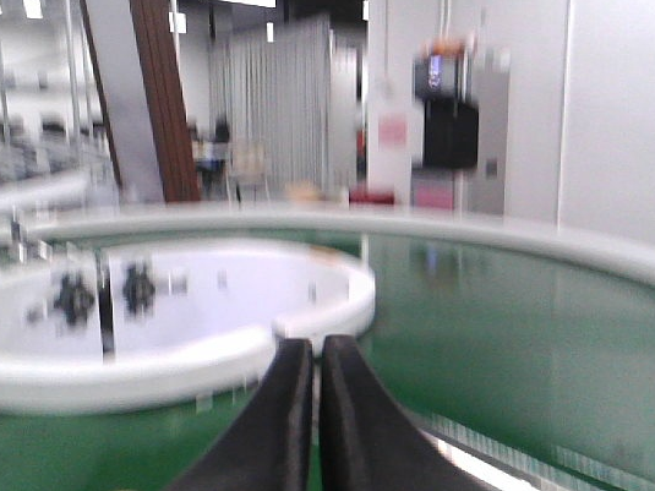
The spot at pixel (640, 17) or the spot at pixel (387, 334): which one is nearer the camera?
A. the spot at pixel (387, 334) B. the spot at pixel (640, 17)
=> A.
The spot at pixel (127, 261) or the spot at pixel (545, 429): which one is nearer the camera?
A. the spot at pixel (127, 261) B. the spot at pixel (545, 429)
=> B.
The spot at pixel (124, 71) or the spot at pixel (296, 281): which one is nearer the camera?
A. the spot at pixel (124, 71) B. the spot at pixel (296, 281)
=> B.
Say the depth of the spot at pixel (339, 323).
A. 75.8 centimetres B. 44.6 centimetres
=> A.
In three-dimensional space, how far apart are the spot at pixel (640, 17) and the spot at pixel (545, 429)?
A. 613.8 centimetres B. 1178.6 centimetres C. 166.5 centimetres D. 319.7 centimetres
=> D.
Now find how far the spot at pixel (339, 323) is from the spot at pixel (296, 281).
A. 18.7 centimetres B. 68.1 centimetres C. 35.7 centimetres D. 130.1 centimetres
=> C.
